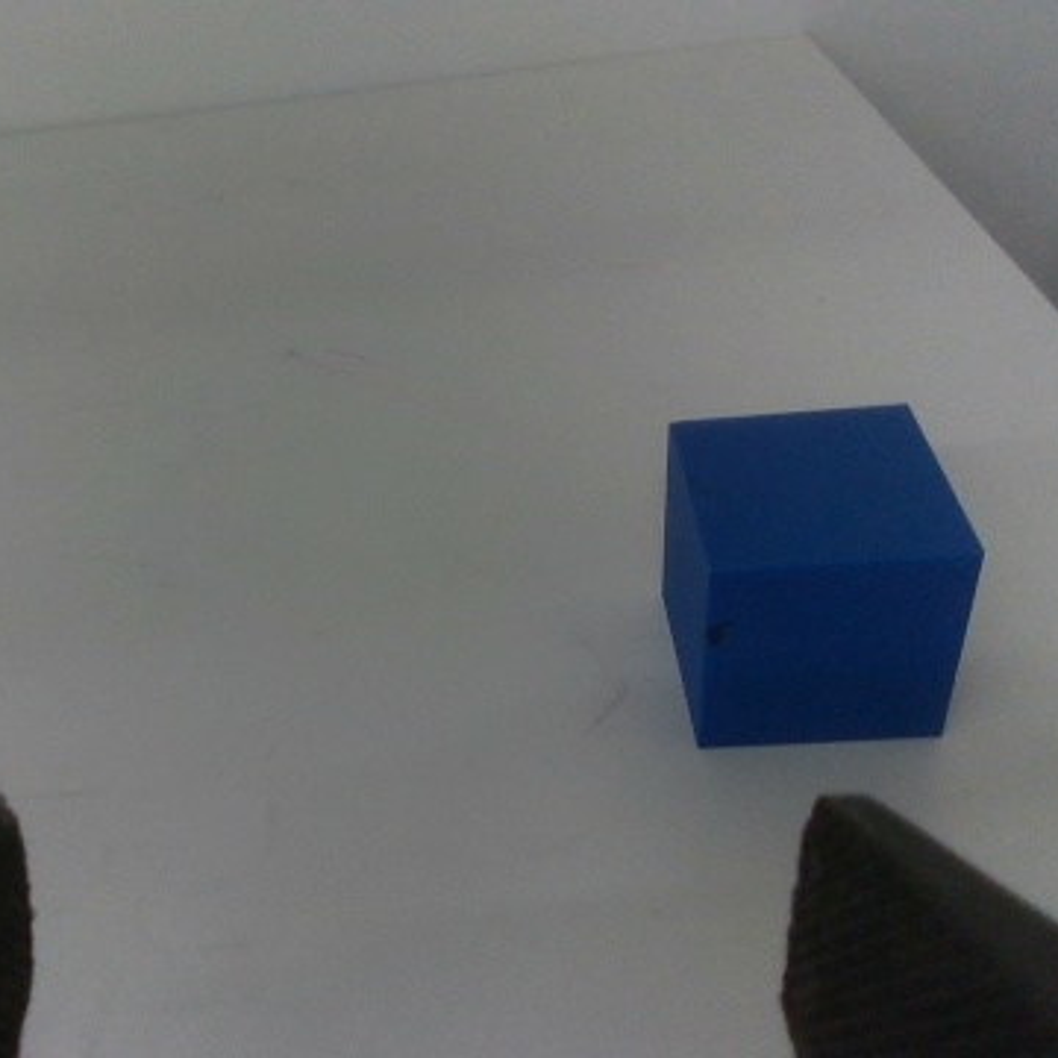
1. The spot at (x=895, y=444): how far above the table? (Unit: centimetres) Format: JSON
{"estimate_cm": 5.2}
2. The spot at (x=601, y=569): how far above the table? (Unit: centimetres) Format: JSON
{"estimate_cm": 0.0}
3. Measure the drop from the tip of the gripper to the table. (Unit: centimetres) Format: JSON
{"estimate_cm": 12.6}
